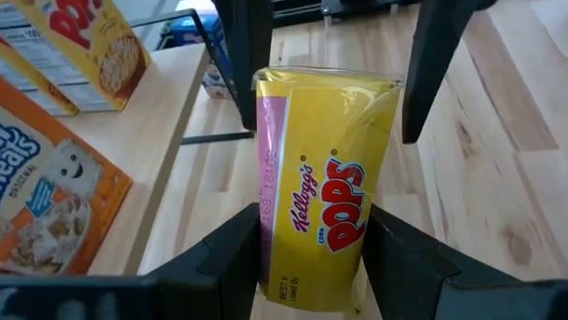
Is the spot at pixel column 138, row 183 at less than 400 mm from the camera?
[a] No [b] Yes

[b] Yes

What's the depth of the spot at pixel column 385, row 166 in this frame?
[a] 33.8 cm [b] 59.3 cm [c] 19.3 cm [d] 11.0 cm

[a] 33.8 cm

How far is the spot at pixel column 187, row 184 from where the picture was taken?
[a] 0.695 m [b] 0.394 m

[b] 0.394 m

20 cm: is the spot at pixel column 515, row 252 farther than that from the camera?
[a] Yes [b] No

[a] Yes

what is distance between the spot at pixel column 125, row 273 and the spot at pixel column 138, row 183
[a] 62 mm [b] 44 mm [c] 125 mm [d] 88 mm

[a] 62 mm

